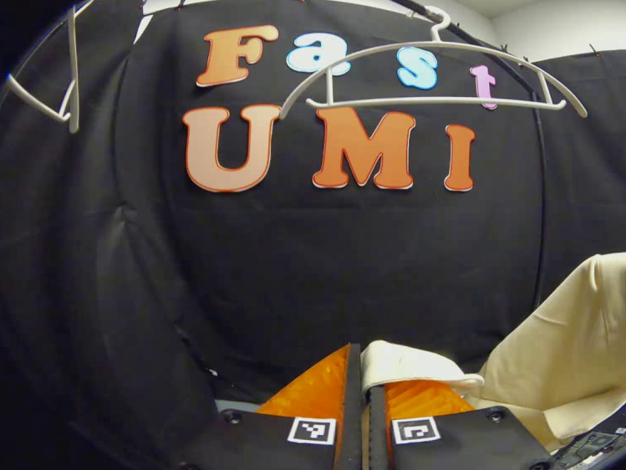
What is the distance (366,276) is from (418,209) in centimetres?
31.6

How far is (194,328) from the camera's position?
2.949 ft

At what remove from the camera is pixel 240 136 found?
74.0 cm

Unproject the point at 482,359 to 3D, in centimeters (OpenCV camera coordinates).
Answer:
(82.9, 75.5, 103.5)

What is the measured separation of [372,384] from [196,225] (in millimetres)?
816

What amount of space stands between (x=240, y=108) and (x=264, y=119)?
95 mm

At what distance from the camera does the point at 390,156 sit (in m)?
0.805

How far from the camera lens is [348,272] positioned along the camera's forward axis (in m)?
0.880

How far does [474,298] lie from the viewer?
94.0 centimetres

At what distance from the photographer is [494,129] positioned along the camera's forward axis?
799 mm

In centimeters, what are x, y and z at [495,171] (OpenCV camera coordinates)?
(69.2, -28.1, 82.7)

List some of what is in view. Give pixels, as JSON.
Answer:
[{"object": "cream garment", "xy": [582, 338]}, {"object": "empty white hanger", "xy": [73, 86]}]

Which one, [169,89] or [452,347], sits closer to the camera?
[169,89]

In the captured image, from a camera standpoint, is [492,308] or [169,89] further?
[492,308]

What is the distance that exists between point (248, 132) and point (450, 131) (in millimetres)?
700

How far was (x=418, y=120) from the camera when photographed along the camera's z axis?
2.636 ft

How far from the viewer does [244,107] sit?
0.722 metres
